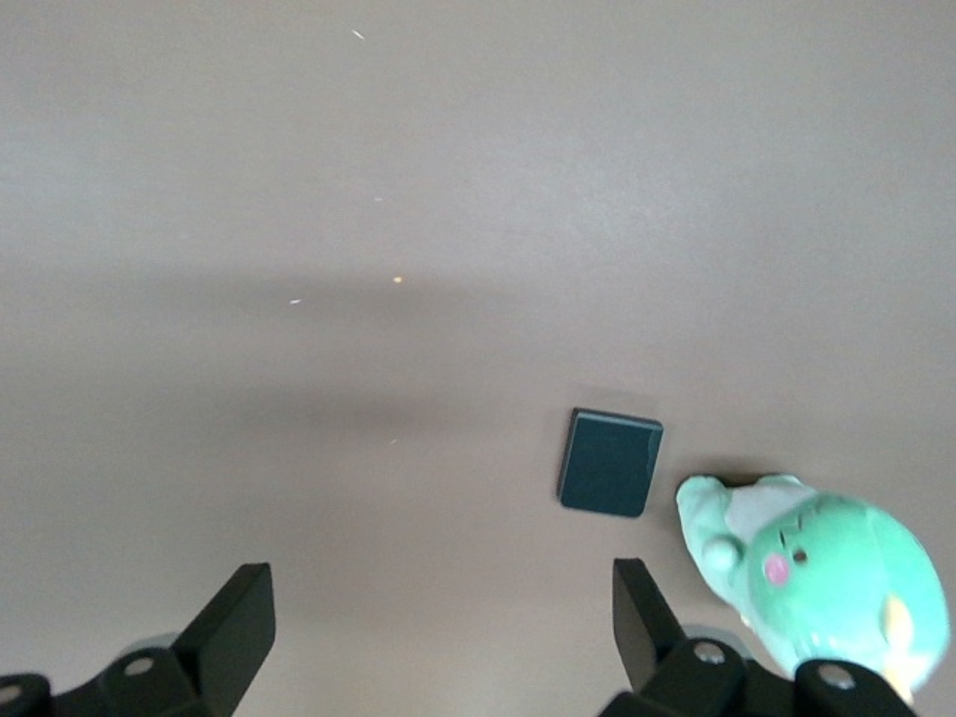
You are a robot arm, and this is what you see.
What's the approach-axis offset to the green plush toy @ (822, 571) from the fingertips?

About 14.9cm.

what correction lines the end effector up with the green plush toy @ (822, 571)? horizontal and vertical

Approximately 20.4cm to the right and 7.7cm down.

